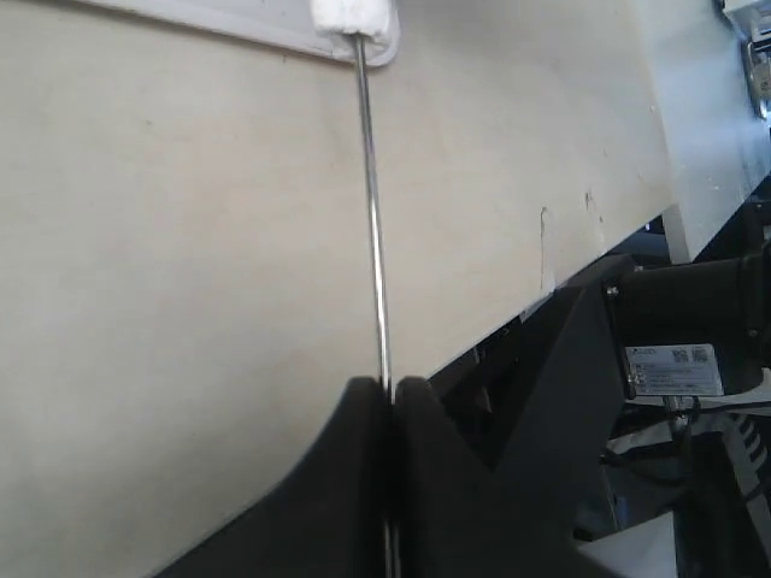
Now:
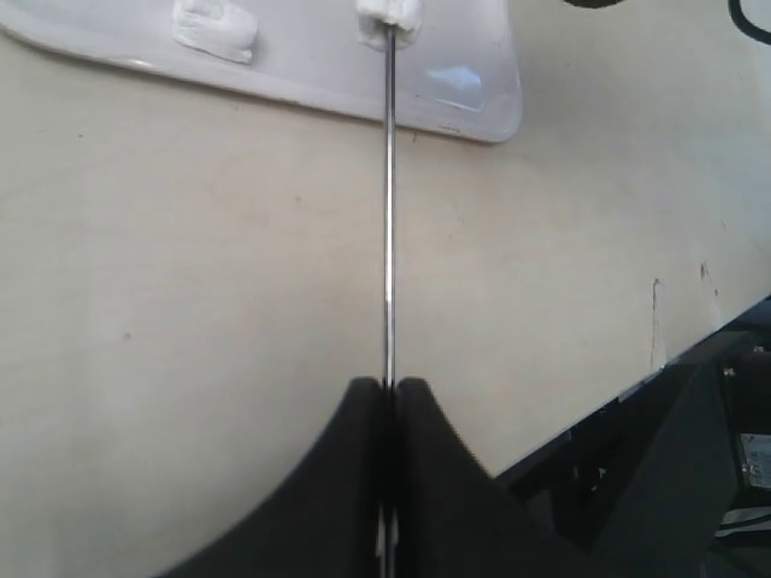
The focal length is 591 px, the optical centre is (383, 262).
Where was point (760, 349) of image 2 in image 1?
[640, 268]
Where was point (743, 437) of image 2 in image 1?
[628, 350]
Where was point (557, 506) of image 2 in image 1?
[462, 433]
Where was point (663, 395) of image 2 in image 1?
[554, 317]
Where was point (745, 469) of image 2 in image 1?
[630, 379]
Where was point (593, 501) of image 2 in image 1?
[494, 423]
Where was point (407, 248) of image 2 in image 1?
[284, 178]
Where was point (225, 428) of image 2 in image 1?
[78, 376]
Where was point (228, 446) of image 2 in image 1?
[83, 396]
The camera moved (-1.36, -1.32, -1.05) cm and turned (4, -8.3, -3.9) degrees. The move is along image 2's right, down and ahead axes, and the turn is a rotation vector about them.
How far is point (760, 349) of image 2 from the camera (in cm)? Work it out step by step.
In image 1: (640, 268)
Lens distortion: small
Without the rotation = (640, 268) rotated by (-4, 8.3, 3.9) degrees = (748, 334)
Disparity in y = 334 - 349 = -15 px
Pixels from centre = 334 - 262 = 72 px
Depth = (focal length × move down - pixels from centre × move ahead) / disparity = (591 × (-1.32) - 72 × (-1.05)) / (-15) = (-780.12 - (-75.6)) / (-15) = -704.52 / (-15) = 47.0 cm
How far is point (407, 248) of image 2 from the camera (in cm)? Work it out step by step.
In image 1: (284, 178)
Lens distortion: small
Without the rotation = (284, 178) rotated by (-4, 8.3, 3.9) degrees = (375, 217)
Disparity in x = 375 - 407 = -32 px
Pixels from centre = 375 - 383 = -8 px
Depth = (focal length × move right - pixels from centre × move ahead) / disparity = (591 × (-1.36) - (-8) × (-1.05)) / (-32) = (-803.76 - 8.4) / (-32) = -812.16 / (-32) = 25.4 cm
